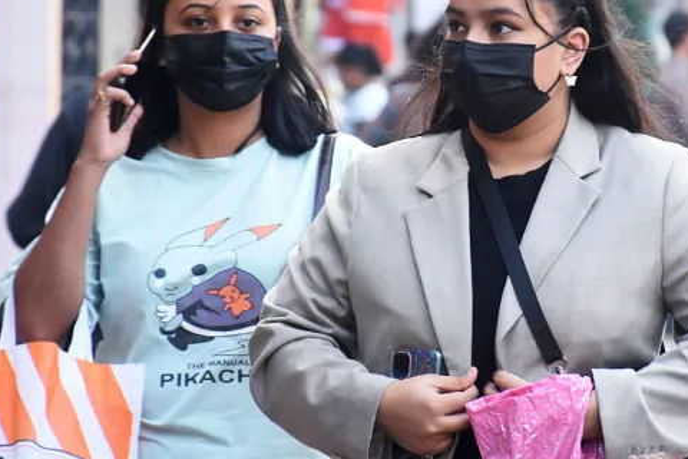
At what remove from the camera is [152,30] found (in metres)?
8.06

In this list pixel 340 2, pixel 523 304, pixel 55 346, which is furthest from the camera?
pixel 340 2

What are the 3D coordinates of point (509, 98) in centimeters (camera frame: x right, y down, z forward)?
(29, -23, 631)

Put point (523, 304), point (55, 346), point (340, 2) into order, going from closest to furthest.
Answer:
point (523, 304)
point (55, 346)
point (340, 2)

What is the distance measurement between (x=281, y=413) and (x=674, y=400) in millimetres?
768

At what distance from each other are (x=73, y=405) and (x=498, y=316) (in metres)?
1.42

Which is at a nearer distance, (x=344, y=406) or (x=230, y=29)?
(x=344, y=406)

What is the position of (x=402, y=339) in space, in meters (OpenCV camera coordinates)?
(0.10, 0.18, 6.14)

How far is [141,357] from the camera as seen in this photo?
7.42 m

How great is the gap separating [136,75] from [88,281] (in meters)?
0.69

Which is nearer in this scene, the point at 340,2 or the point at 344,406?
the point at 344,406

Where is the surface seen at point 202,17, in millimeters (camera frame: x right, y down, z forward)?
(-304, -455, 7890)

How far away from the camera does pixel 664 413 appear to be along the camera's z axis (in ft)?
19.2

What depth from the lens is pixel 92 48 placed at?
2494 centimetres

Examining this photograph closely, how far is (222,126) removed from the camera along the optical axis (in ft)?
26.1

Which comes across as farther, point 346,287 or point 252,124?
point 252,124

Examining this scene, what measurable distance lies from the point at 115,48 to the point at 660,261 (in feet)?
62.8

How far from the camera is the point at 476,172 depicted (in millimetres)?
6353

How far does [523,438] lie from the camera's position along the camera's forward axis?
5725mm

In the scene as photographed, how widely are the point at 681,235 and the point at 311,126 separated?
206 cm

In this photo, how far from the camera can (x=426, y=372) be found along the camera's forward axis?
6042 mm

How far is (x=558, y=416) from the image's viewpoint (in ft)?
18.9

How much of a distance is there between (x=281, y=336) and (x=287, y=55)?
2024 mm
